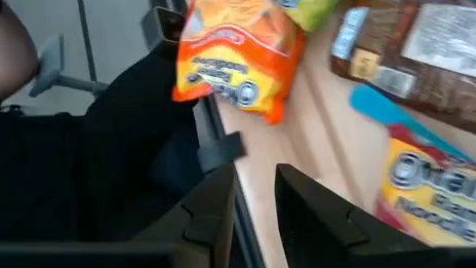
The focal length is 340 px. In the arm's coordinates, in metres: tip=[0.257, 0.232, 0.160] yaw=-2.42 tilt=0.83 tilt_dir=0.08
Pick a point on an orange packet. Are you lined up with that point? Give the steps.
Orange packet: at (239, 55)
Where the gripper would land if it went straight down: (379, 165)
Error right in the picture ≈ -0.107 m
Error up in the picture ≈ 0.089 m
Picture right, in the arm's axes = (cos(yaw), sin(yaw)) = (cos(-2.42), sin(-2.42)) = (-0.751, -0.661)
Picture up, in the arm's axes = (-sin(yaw), cos(yaw)) = (0.661, -0.751)
Move = error right × picture right + error up × picture up = -0.107 × (-0.751, -0.661) + 0.089 × (0.661, -0.751) = (0.139, 0.004) m
Target = tip + move = (0.257, 0.232) + (0.139, 0.004) = (0.396, 0.236) m
Distance to move = √(0.139² + 0.004²) = 0.139 m
Lined up (within 0.02 m)? 0.139 ≥ 0.02, so no
